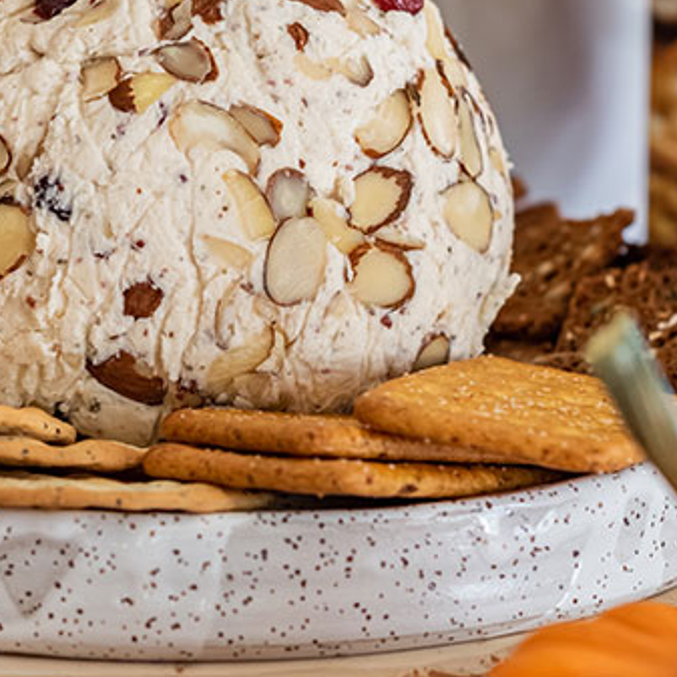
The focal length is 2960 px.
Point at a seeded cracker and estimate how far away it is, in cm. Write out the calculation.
Pixel: (330, 475)
Opposite edges: (145, 463), (551, 479)
Size in pixels = √((551 - 145)² + (479 - 463)²) = 406 px
Actual size ≈ 6.2 cm
Depth = focal length × actual size / size in pixels = 2960 × 6.2 / 406 = 45.2 cm
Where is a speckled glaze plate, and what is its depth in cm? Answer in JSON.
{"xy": [163, 557], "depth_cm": 45.3}
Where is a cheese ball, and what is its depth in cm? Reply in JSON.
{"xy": [163, 161], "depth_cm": 47.9}
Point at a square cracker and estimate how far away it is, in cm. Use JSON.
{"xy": [513, 414], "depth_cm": 46.4}
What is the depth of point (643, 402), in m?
0.394
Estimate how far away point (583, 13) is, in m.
0.691
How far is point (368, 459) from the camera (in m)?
0.457
